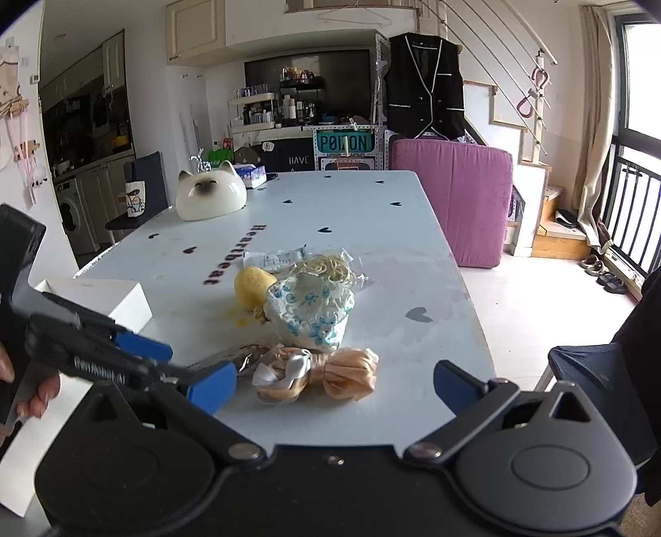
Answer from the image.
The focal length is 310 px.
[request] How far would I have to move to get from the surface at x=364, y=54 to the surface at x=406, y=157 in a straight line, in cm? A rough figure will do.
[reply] 97 cm
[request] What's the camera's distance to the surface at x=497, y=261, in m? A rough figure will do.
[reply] About 1.80 m.
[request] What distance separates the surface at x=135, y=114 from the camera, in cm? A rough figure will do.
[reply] Maybe 167 cm.
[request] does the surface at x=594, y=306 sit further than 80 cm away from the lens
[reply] yes
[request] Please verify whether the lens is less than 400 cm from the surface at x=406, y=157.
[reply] yes
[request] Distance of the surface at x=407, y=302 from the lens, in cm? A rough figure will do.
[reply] I'd estimate 36 cm.
